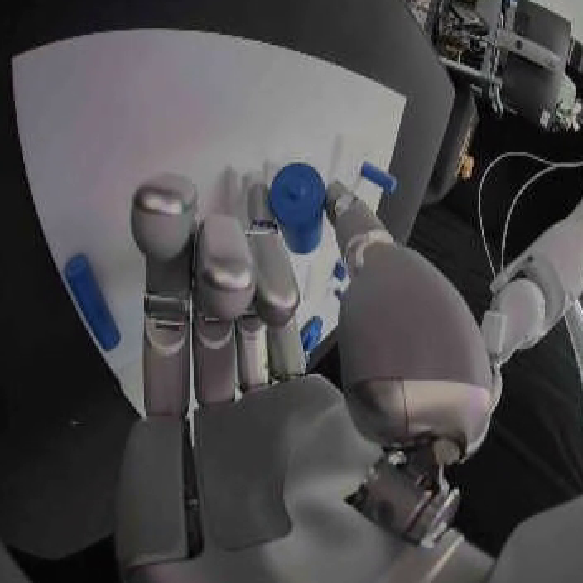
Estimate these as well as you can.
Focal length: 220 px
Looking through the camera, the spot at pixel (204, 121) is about 102 millimetres away.
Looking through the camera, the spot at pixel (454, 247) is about 1886 millimetres away.
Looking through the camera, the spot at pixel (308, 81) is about 130 millimetres away.
